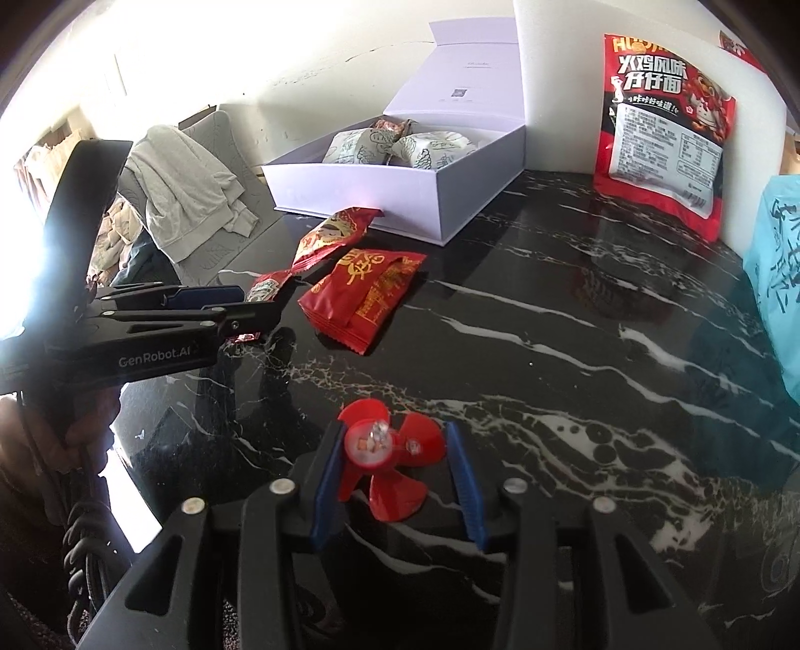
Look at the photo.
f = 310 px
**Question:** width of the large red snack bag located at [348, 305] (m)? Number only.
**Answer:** 0.042

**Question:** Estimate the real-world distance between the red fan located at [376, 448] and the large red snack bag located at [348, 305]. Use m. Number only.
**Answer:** 0.088

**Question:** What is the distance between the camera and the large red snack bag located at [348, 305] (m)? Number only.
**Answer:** 0.167

